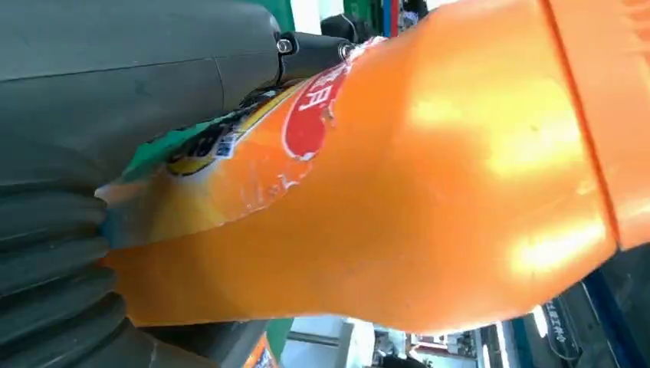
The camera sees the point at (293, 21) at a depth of 75.7 centimeters.
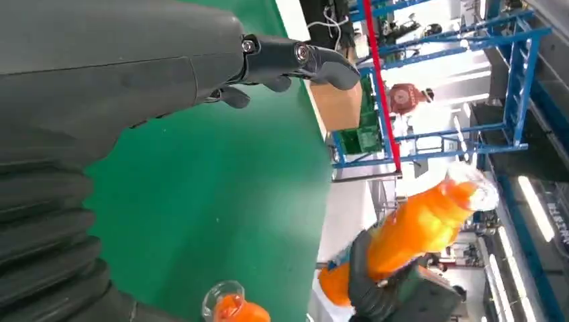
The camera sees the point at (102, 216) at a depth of 28.5 centimeters.
